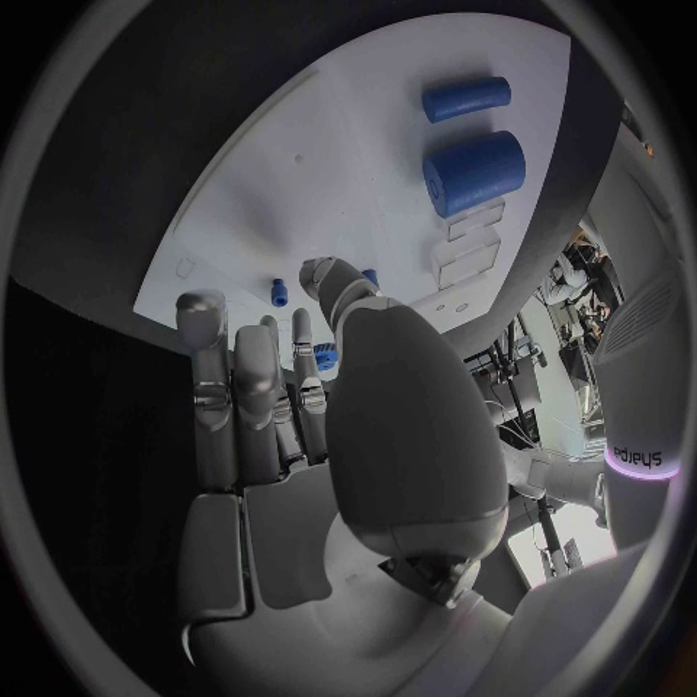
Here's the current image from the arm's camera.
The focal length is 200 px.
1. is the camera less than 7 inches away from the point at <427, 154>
Yes.
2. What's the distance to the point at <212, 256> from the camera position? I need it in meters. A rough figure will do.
0.11 meters.
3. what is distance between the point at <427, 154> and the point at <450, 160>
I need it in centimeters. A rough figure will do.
2 centimeters.
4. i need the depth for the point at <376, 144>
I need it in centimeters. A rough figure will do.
9 centimeters.
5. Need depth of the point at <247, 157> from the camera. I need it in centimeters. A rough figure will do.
8 centimeters.
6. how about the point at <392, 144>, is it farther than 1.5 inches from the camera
Yes.
